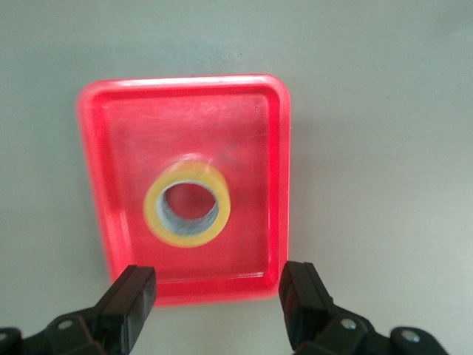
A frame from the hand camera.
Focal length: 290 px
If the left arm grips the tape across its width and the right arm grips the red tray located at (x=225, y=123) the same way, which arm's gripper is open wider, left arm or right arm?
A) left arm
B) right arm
B) right arm
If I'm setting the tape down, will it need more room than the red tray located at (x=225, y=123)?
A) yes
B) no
B) no
